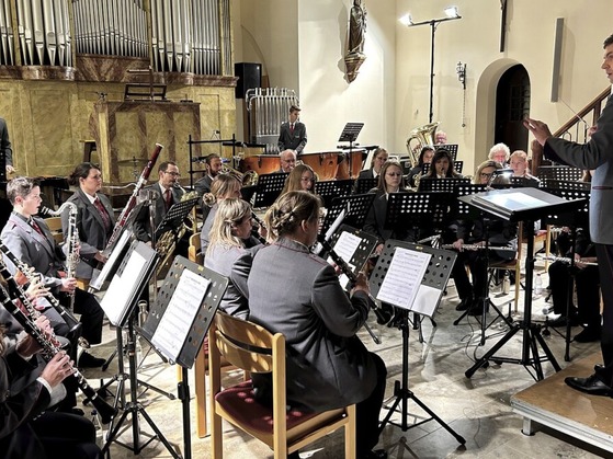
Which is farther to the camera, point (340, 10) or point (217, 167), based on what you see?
point (340, 10)

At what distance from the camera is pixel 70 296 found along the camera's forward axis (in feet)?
11.8

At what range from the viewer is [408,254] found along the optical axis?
278 centimetres

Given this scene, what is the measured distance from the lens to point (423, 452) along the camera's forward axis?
284 cm

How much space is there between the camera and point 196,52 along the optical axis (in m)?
9.74

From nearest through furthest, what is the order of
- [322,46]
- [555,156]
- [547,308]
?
[555,156], [547,308], [322,46]

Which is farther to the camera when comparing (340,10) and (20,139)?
(340,10)

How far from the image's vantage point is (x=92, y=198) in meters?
4.38

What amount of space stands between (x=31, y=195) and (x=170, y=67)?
252 inches

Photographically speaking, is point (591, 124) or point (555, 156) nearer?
point (555, 156)

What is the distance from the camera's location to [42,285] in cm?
294

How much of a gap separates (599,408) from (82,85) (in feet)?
27.0

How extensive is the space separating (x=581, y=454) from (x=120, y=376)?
2.26m

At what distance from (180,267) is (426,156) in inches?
212

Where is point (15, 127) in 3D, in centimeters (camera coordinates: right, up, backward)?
(-412, 144, -837)

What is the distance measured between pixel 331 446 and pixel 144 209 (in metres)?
2.81

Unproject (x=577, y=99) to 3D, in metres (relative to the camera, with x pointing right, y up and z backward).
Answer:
(4.14, 2.00, -9.03)

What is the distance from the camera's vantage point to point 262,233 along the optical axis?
3.89 metres

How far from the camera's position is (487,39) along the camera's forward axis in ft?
33.3

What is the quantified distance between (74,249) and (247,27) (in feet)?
29.1

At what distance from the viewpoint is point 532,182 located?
16.6 feet

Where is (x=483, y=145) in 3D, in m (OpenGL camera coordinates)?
(3.22, 1.54, -10.76)

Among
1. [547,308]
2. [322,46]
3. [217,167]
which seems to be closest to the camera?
[547,308]
